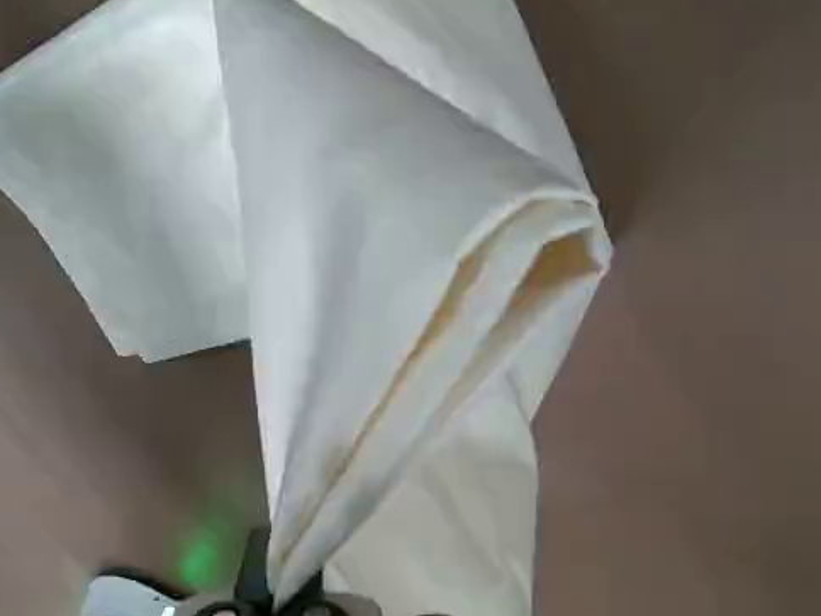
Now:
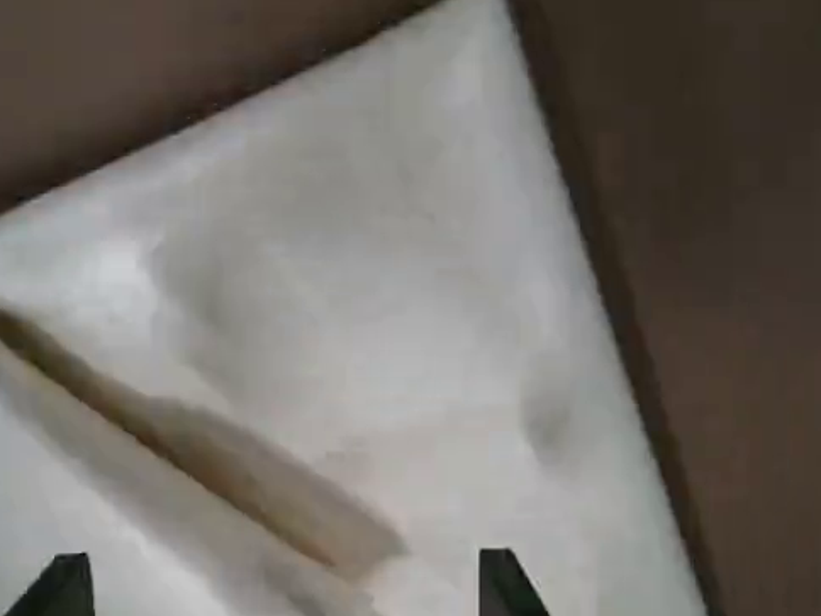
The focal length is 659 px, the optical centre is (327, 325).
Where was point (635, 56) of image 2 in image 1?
out of view
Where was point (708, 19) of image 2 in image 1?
out of view
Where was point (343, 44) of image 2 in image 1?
out of view
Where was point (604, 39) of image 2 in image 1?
out of view
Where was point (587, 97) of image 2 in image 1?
out of view
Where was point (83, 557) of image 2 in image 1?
on the gripper
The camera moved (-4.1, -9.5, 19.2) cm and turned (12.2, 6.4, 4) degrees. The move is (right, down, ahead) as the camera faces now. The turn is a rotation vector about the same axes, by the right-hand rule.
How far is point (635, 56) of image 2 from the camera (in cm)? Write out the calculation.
Match in image 1: out of view, so can't triangulate
Depth ≈ 15.1 cm
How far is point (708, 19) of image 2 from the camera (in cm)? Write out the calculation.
Match in image 1: out of view, so can't triangulate
Depth ≈ 14.6 cm
